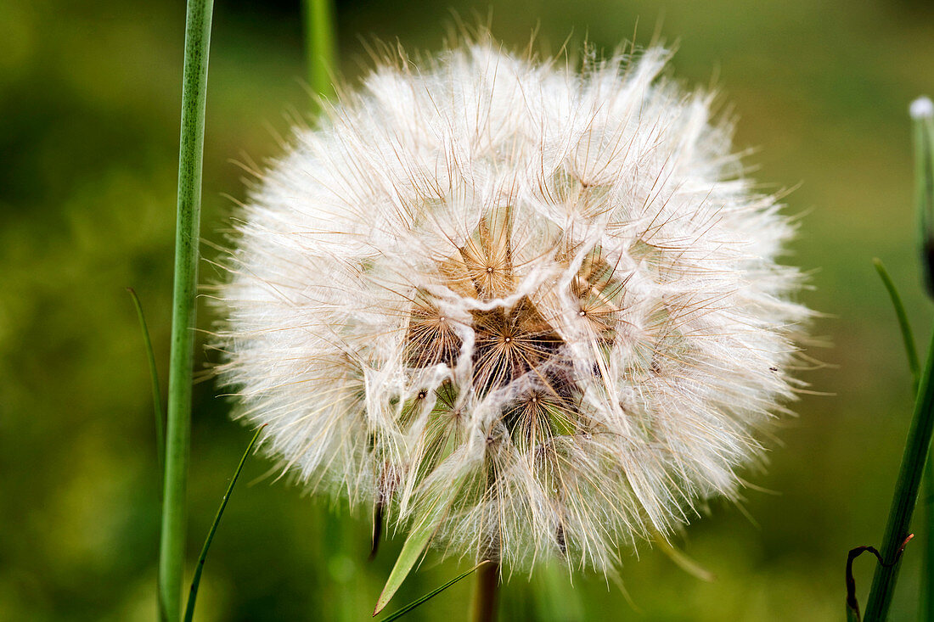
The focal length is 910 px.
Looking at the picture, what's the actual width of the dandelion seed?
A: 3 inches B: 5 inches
A: 3 inches
